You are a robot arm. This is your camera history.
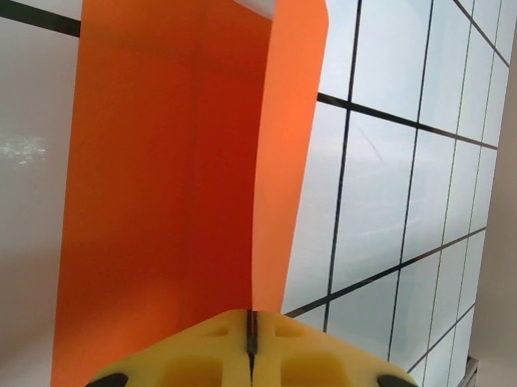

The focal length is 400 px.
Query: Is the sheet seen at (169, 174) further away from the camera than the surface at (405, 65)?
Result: Nope.
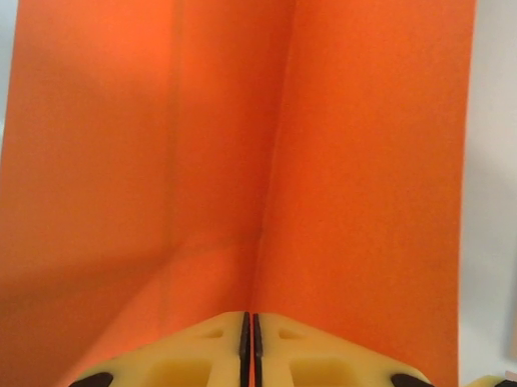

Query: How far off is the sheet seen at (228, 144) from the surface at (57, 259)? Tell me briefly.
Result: That's roughly 5.6 cm.
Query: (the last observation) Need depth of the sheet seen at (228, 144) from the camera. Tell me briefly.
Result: I'd estimate 11.6 cm.
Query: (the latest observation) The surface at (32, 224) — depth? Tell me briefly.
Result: I'd say 7.7 cm.
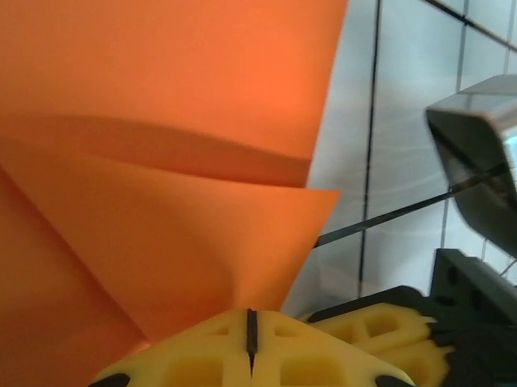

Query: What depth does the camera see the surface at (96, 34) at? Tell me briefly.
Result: About 7.6 cm.
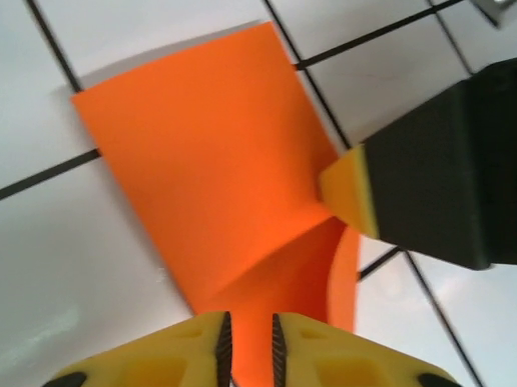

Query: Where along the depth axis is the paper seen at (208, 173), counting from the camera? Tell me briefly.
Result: The camera is 16.5 cm from the paper seen at (208, 173).
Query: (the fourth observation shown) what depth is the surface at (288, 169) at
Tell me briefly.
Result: Depth: 17.8 cm.
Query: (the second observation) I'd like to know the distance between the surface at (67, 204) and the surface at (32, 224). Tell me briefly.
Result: I'd say 0.8 cm.
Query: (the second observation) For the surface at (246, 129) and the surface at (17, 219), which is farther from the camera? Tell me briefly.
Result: My answer is the surface at (246, 129).
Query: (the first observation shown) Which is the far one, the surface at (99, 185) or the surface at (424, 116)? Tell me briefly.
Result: the surface at (424, 116)
